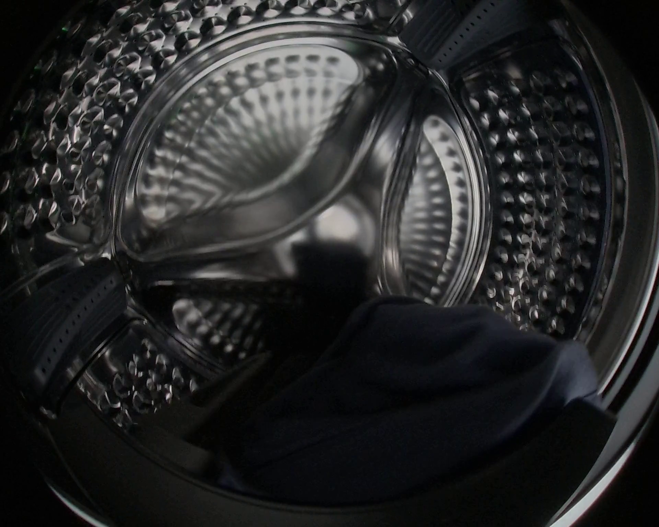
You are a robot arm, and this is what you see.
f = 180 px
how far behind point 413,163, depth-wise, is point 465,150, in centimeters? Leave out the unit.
2.4
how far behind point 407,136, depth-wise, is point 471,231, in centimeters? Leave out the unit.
7.9
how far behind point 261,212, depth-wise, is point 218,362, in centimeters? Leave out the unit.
8.3
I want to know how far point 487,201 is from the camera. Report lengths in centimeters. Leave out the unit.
20.4
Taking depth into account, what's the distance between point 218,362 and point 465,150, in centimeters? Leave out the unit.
47.3
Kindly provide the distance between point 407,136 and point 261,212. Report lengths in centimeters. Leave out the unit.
16.0
